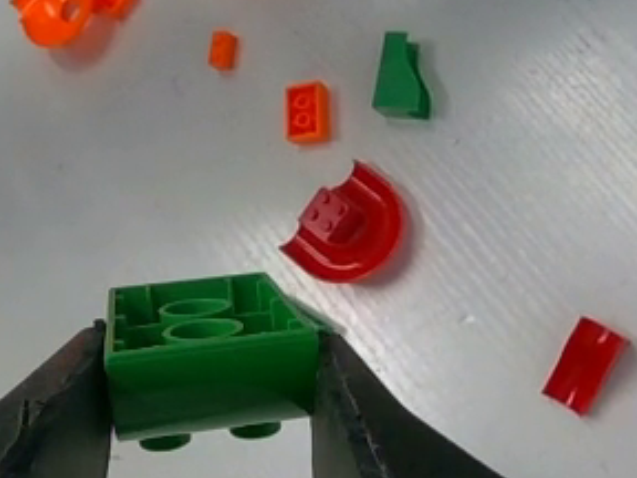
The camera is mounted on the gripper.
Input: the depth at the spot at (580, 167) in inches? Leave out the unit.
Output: 13.1
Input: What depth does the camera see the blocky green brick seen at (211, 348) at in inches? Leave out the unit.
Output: 5.3
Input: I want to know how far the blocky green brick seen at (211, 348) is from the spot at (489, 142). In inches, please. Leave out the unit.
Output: 9.2
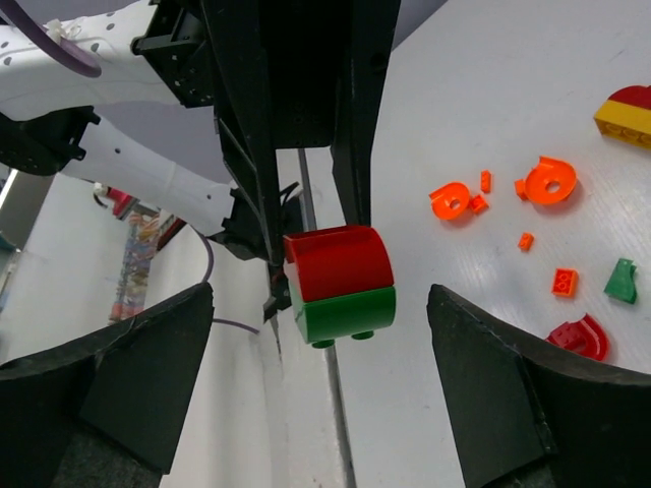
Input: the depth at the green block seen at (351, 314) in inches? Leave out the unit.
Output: 5.2
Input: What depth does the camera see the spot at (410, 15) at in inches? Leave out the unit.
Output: 26.5
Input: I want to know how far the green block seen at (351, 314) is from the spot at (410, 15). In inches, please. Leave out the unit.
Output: 27.1
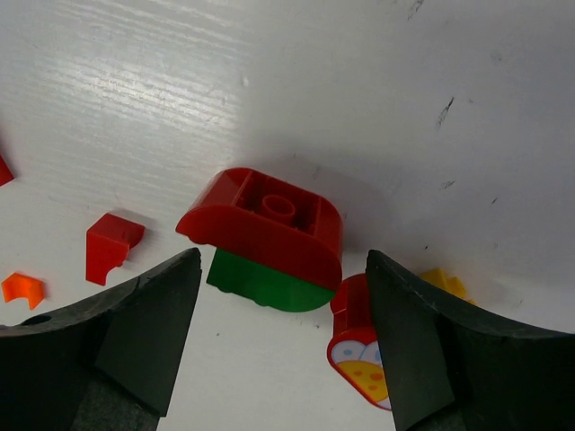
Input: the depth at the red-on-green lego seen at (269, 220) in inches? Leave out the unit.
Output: 4.7
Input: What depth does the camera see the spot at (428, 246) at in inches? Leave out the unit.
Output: 6.0
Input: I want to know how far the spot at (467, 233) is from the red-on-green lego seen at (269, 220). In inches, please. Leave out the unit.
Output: 3.4
